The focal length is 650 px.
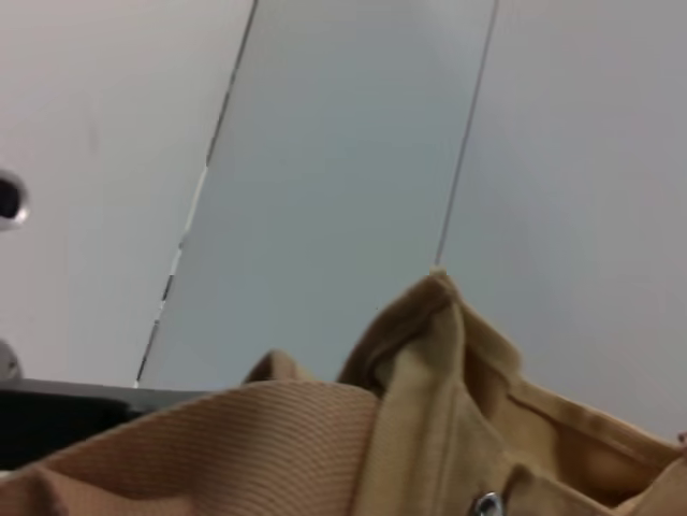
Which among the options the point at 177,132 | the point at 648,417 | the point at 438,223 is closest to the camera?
the point at 648,417

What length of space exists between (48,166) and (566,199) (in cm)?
54.0

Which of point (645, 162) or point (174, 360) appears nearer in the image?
point (645, 162)

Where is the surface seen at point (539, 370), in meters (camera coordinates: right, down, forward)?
(0.168, 0.099, 0.582)

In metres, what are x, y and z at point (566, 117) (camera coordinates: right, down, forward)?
(0.208, -0.137, 0.632)

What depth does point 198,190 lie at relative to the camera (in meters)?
0.870

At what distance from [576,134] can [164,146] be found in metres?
0.493

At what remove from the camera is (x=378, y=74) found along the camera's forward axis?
2.434 feet

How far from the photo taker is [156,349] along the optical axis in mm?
816

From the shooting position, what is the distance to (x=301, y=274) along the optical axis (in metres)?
0.724

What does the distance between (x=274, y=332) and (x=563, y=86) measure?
0.394m

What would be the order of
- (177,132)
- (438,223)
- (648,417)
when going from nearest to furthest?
(648,417) < (438,223) < (177,132)

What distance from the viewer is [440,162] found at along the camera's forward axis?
676 mm

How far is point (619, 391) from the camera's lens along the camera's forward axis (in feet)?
1.806

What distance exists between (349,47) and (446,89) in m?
0.147

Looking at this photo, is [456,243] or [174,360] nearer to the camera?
[456,243]

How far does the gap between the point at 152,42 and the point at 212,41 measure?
0.091 m

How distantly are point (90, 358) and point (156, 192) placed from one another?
0.217 meters

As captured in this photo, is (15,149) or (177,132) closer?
(15,149)

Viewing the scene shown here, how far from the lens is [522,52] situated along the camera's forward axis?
0.670m

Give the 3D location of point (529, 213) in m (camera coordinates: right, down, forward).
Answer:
(0.170, -0.044, 0.621)

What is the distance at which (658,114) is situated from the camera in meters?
0.598

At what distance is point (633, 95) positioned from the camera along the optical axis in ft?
2.007
